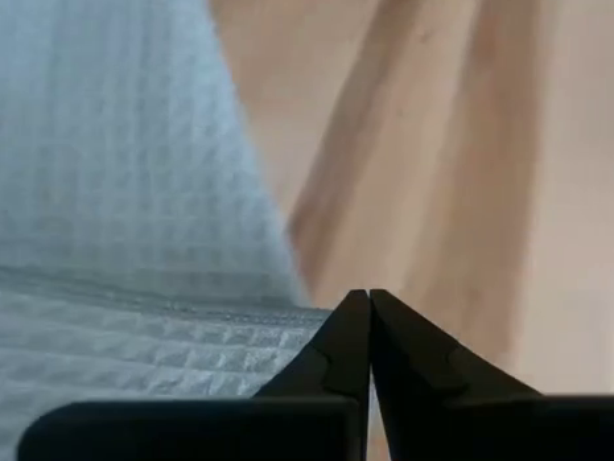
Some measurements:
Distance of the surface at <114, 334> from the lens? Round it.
12 cm from the camera.
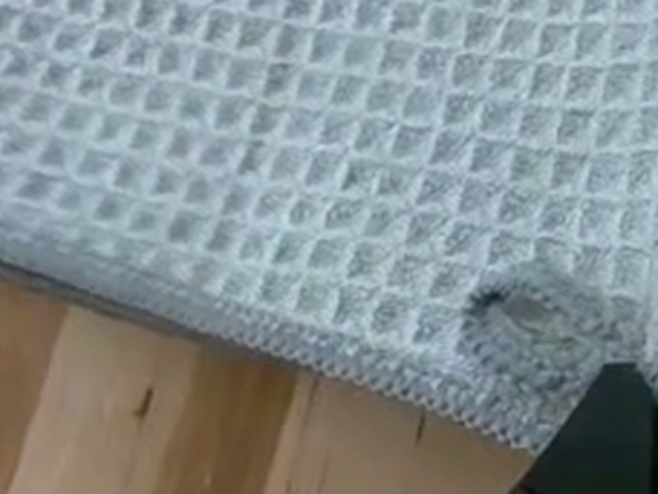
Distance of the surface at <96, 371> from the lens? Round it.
19 cm from the camera.
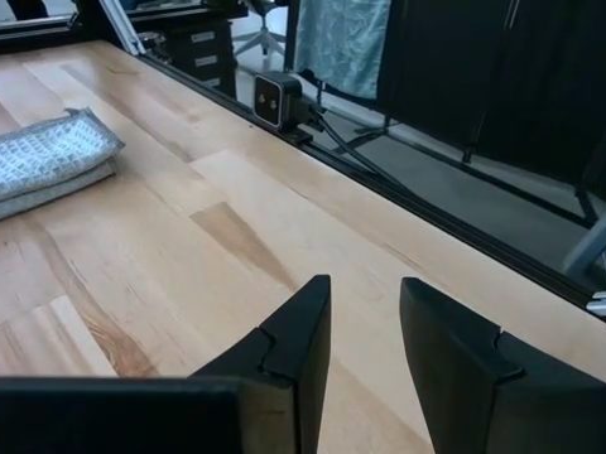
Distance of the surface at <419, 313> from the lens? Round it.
9 cm from the camera.
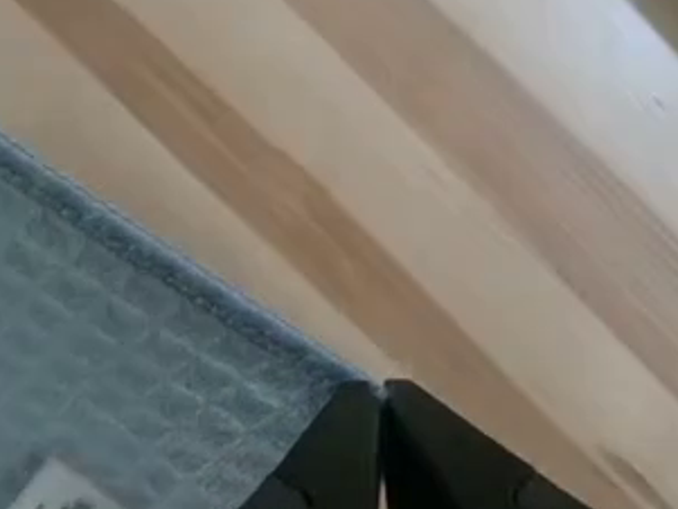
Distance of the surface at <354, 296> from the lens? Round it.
16 cm from the camera.
